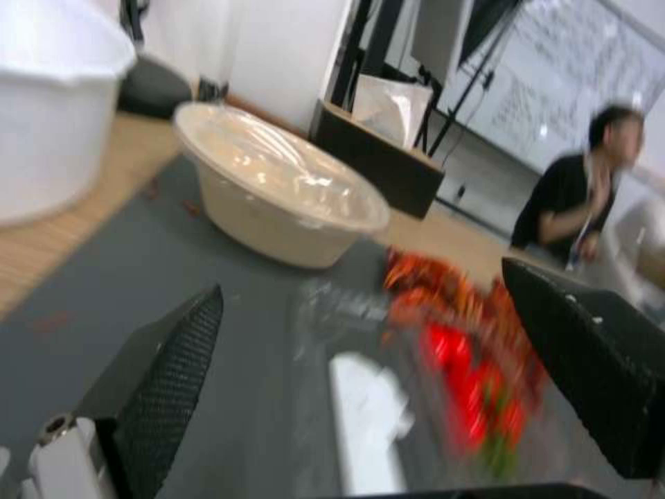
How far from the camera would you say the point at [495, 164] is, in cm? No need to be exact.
approx. 281cm
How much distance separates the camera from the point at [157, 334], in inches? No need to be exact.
approx. 3in
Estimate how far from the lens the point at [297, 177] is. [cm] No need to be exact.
approx. 46cm
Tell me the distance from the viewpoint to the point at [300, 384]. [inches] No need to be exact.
approx. 10in
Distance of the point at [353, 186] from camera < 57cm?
yes
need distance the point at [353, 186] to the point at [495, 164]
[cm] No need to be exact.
approx. 277cm
